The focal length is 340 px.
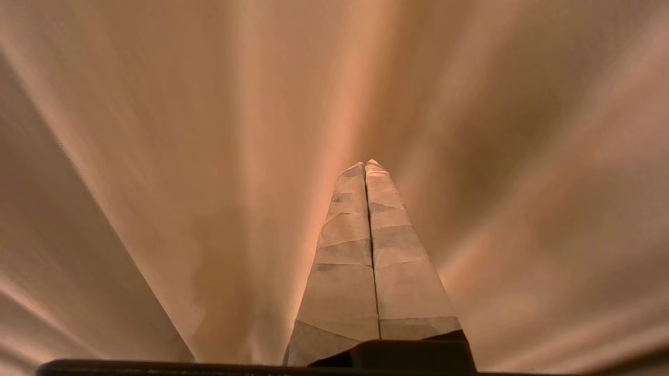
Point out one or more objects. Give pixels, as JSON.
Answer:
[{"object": "thick curtain", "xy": [183, 156]}]

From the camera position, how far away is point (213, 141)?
448 mm
